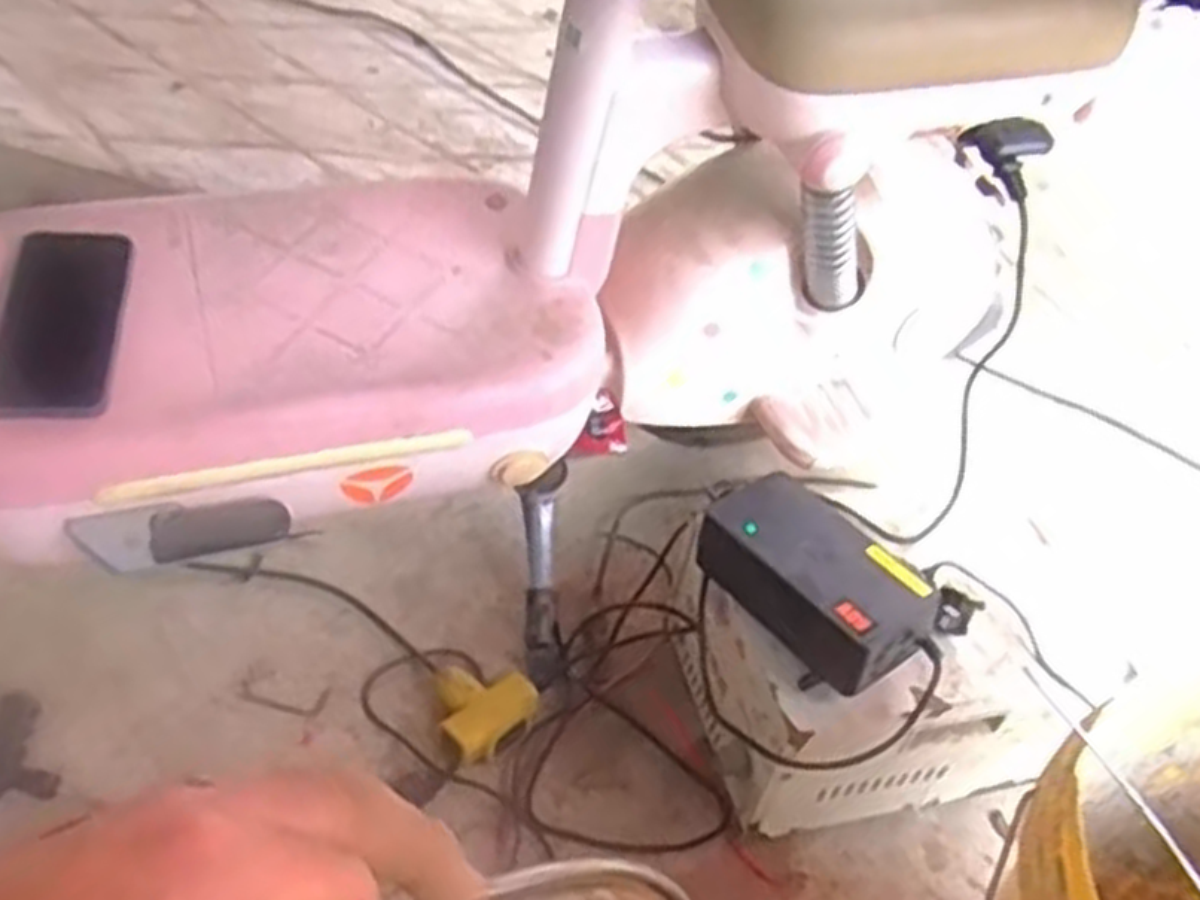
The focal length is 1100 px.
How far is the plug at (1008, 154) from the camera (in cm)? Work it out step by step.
Edge pixels: (960, 134), (1024, 198)
Physical span ≈ 7.1 cm
Apparent span = √((1024 - 960)² + (198 - 134)²) = 91 px
Depth = focal length · physical span / apparent span = 1100 · 7.1 / 91 = 85.8 cm
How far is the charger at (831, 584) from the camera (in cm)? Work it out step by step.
Edge pixels: (726, 493), (907, 660)
Physical span ≈ 18.6 cm
Apparent span = √((907 - 726)² + (660 - 493)²) = 246 px
Depth = focal length · physical span / apparent span = 1100 · 18.6 / 246 = 83.2 cm
